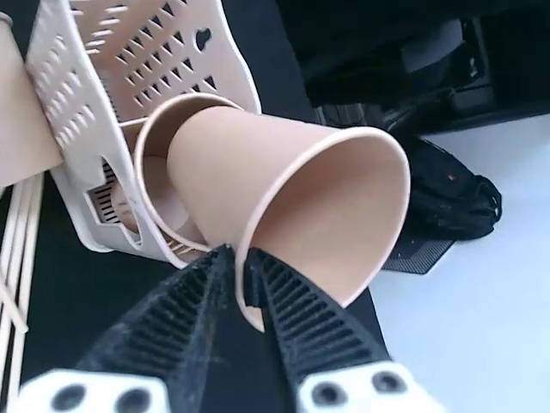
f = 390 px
**Question:** State how much farther from the camera the basket at column 129, row 52 is than the spot at pixel column 216, row 49. Roughly is fine.
**Answer:** About 54 mm.

**Question:** the camera and the spot at pixel column 24, row 218 less than 400 mm apart? Answer yes or no.
**Answer:** yes

**Question:** Tell me the distance between the spot at pixel column 159, row 92 and the basket at column 129, row 52. Roughly is fine.
**Answer:** Straight line: 34 mm.

**Question:** Check the photo: how much farther is the spot at pixel column 452, row 390 than the spot at pixel column 159, row 92? Roughly is fine.
**Answer:** Something like 493 mm.

**Question:** Can you measure the spot at pixel column 216, row 49 to the spot at pixel column 24, row 218? Roughly is fine.
**Answer:** About 174 mm apart.

**Question:** Between the spot at pixel column 107, row 397 and the spot at pixel column 28, row 221, which is nearer the lens?
**Answer:** That would be the spot at pixel column 107, row 397.

**Question:** For this image, determine the depth of the spot at pixel column 413, row 300. Roughly is fine.
**Answer:** 960 mm, roughly.

